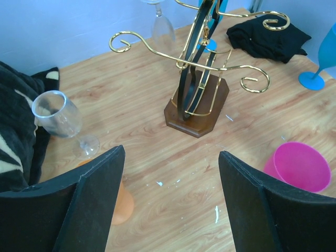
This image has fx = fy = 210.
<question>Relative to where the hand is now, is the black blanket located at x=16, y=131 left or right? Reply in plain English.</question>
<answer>The lateral correction needed for the black blanket located at x=16, y=131 is to the left.</answer>
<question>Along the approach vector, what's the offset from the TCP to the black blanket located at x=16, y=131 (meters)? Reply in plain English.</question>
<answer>The forward distance from the fingertips along the gripper's axis to the black blanket located at x=16, y=131 is 0.148 meters.</answer>
